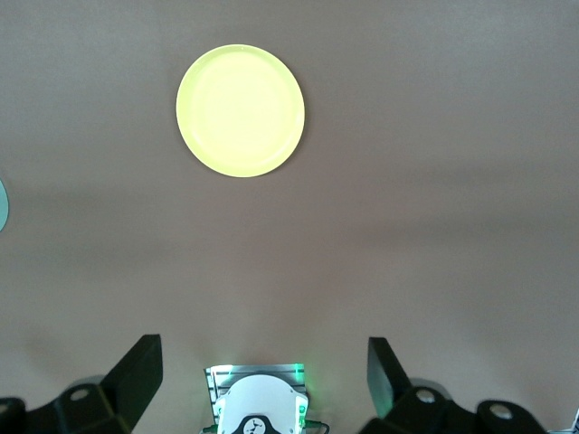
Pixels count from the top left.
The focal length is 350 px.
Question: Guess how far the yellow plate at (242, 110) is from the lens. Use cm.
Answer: Somewhere near 51.6 centimetres.

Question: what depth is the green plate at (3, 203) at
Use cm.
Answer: About 56.6 centimetres from the camera.

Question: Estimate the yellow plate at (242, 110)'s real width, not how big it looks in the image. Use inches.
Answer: Close to 7.4 inches.

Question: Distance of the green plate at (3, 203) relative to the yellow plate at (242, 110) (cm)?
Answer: Approximately 42.3 centimetres.

